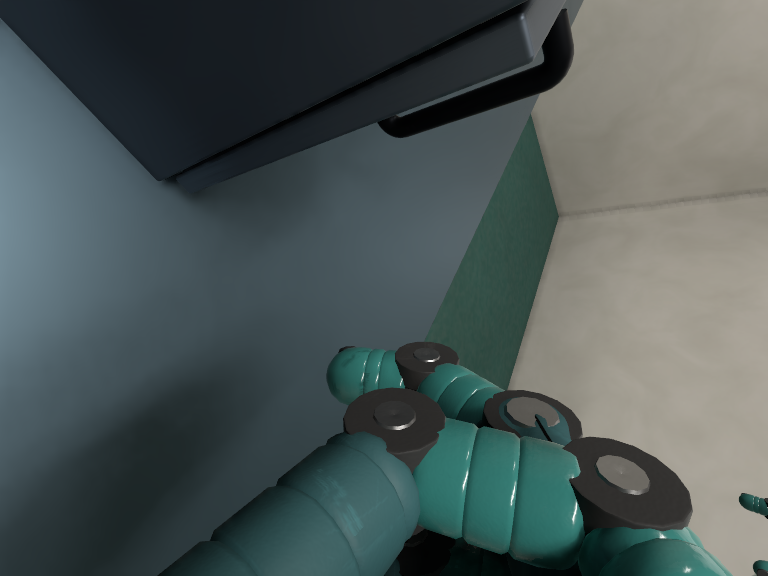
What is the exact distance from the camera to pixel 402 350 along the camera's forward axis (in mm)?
110

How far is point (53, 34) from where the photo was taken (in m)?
0.175

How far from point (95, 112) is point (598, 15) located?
10.469 ft

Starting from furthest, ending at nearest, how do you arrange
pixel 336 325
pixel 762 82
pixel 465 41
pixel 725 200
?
1. pixel 725 200
2. pixel 762 82
3. pixel 336 325
4. pixel 465 41

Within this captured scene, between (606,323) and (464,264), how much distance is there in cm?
124.6

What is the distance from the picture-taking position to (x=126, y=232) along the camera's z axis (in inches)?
8.83

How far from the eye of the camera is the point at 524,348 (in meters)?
2.821

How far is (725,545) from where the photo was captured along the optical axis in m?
1.638

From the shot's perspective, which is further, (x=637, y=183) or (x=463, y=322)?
(x=637, y=183)

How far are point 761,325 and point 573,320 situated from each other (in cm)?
98.8

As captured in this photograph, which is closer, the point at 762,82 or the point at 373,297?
the point at 373,297

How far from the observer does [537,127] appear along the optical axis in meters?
3.134

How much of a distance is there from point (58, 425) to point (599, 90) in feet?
11.280

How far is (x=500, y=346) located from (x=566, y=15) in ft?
8.281

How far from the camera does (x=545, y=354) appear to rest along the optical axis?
2.702 metres

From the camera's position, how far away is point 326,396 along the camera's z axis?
34.3cm

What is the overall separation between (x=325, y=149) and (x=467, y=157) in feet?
0.934

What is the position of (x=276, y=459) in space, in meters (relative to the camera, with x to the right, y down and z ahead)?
(-0.086, 0.138, 0.302)

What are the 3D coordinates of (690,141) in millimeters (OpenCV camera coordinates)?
(2225, -1063, 2733)

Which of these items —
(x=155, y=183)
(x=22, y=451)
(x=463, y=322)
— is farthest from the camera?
(x=463, y=322)

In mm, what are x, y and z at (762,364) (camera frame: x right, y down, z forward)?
(2041, 413, 2031)

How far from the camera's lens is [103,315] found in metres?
0.215

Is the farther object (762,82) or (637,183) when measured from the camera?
(637,183)
